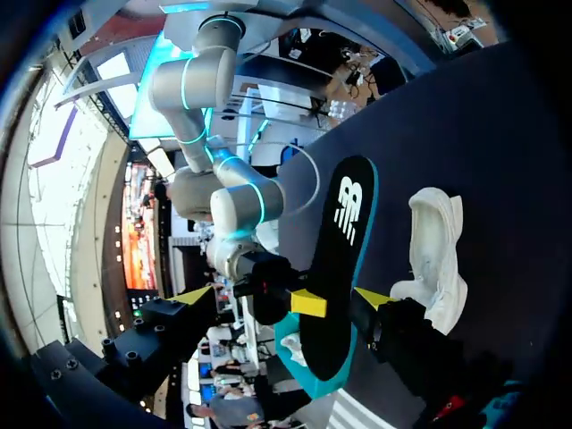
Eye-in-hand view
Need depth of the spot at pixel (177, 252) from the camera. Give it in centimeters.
606.5 cm or so.
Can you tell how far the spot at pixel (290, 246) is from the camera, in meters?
Around 0.941 m.
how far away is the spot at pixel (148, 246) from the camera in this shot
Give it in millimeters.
I'd estimate 5150 mm.
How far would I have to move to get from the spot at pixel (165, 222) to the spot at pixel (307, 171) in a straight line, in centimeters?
About 658.3 cm, straight-line.
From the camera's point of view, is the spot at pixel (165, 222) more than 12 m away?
no
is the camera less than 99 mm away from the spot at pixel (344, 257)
no
